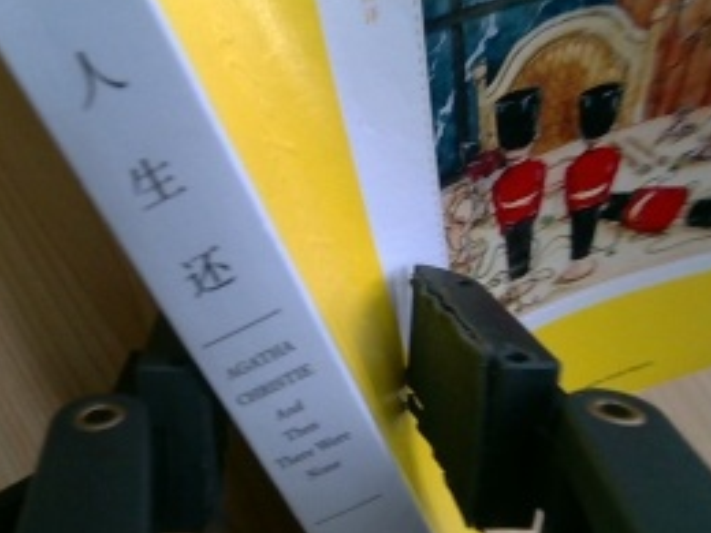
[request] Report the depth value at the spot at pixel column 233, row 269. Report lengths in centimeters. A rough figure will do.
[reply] It's 7 centimeters away.
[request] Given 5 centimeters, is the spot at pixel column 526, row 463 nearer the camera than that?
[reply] No.
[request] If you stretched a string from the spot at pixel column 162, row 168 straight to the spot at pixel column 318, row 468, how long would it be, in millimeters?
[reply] Close to 48 millimeters.
